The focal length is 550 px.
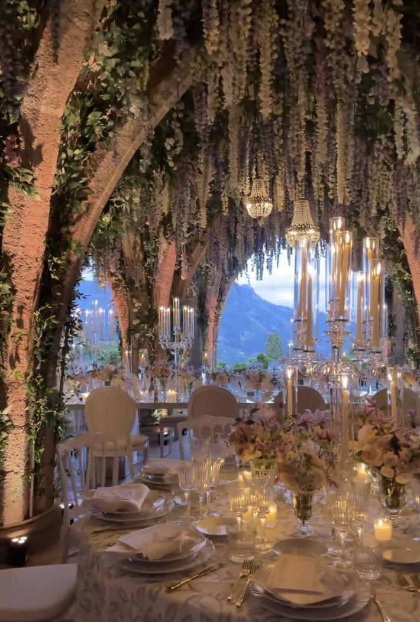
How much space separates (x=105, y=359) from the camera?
9.74m

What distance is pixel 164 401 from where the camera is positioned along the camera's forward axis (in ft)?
18.6

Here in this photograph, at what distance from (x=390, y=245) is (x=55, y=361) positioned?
18.3 ft

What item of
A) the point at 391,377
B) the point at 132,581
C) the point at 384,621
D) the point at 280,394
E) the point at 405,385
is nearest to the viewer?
the point at 384,621

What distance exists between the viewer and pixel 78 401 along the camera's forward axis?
5738mm

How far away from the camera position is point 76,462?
637 cm

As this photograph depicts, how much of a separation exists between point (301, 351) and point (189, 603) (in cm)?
156

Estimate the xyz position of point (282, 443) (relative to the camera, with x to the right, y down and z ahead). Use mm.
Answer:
(220, 401, 1658)

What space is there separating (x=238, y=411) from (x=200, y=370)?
9.31 ft

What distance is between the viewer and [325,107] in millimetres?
3553

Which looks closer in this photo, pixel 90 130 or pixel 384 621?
pixel 384 621

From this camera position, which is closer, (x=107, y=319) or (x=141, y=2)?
(x=141, y=2)

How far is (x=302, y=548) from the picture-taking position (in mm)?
1455

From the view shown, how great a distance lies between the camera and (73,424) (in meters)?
6.14

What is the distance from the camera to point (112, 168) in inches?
132

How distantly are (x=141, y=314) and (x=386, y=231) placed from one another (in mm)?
3548

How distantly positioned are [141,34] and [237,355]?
28.5m

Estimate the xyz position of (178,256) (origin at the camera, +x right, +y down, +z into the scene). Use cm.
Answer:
(-46, -80, 808)

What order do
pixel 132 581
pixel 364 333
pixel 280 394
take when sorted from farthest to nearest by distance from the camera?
pixel 280 394, pixel 364 333, pixel 132 581

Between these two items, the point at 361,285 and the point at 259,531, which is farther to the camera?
the point at 361,285

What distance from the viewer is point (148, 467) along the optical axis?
2443 millimetres

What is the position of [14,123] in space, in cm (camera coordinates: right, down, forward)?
(-108, -103, 302)

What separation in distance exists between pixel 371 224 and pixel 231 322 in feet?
101
